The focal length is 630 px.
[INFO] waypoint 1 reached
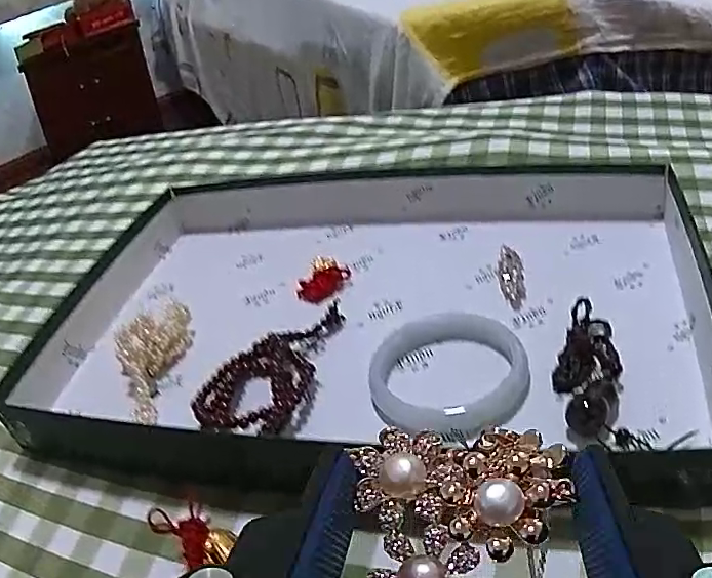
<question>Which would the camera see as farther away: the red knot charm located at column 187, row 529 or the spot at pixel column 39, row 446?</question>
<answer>The spot at pixel column 39, row 446.</answer>
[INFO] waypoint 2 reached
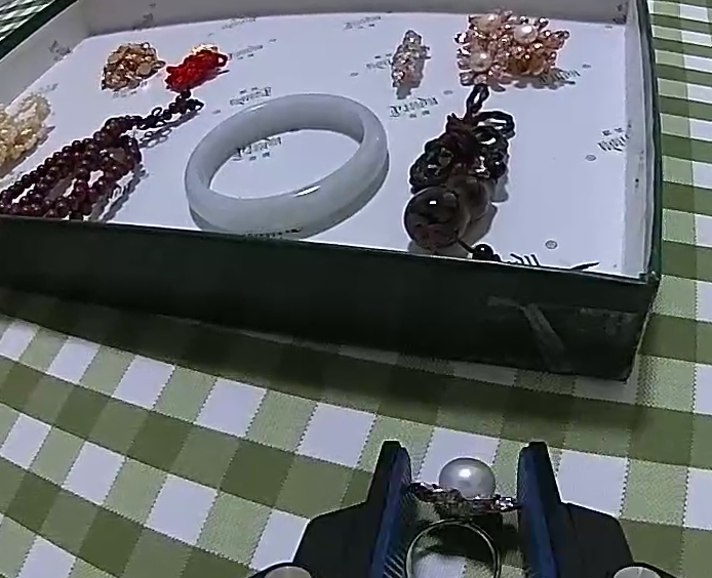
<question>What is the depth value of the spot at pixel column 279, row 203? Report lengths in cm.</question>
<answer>18.8 centimetres.</answer>
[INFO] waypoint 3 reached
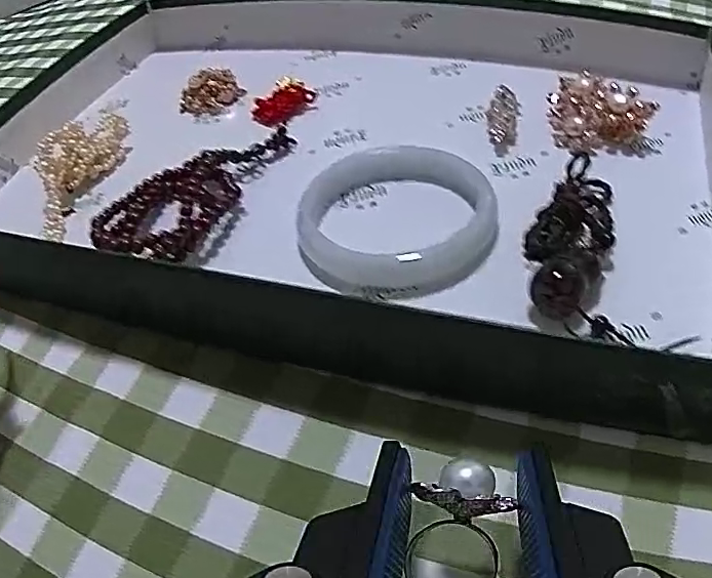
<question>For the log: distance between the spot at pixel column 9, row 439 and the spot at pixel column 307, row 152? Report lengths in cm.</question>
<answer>16.3 centimetres.</answer>
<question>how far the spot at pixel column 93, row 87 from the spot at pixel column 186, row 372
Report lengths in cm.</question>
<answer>22.9 centimetres.</answer>
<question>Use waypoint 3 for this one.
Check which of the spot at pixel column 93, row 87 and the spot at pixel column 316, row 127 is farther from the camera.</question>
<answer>The spot at pixel column 93, row 87.</answer>
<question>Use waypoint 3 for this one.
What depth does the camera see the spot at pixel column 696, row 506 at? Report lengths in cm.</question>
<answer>13.5 centimetres.</answer>
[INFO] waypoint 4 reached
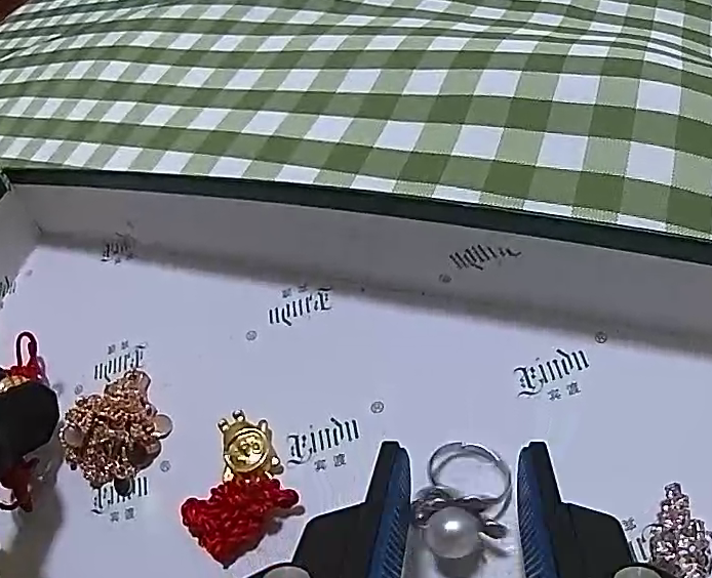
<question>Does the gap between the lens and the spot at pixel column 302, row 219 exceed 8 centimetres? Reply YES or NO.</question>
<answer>YES.</answer>
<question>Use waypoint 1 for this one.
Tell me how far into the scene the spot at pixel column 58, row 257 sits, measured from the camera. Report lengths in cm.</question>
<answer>47.1 centimetres.</answer>
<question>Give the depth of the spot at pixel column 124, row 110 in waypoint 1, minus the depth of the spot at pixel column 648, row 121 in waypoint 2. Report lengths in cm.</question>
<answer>202.4 centimetres.</answer>
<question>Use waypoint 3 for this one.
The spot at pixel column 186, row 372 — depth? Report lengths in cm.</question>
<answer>19.1 centimetres.</answer>
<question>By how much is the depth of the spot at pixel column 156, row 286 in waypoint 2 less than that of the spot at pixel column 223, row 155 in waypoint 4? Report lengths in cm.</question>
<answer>6.9 centimetres.</answer>
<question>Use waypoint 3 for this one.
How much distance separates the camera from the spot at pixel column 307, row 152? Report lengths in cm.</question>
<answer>26.4 centimetres.</answer>
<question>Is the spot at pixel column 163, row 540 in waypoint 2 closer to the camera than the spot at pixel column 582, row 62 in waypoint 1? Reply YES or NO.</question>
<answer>YES.</answer>
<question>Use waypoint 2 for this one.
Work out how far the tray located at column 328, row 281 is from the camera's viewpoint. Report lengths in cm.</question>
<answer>14.1 centimetres.</answer>
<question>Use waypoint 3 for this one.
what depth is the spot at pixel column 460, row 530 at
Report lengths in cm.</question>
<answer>14.4 centimetres.</answer>
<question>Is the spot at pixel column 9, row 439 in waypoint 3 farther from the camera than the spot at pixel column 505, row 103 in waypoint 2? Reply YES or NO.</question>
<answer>NO.</answer>
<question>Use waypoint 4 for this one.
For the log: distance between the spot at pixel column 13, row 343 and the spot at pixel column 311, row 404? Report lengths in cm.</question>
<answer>11.9 centimetres.</answer>
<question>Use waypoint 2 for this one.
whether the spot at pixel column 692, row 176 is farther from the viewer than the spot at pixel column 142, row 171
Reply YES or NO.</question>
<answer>NO.</answer>
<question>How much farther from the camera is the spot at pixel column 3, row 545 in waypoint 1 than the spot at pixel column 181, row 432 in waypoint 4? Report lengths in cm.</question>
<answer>7.9 centimetres.</answer>
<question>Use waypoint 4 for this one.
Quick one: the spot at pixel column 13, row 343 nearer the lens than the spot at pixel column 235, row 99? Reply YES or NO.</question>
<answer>YES.</answer>
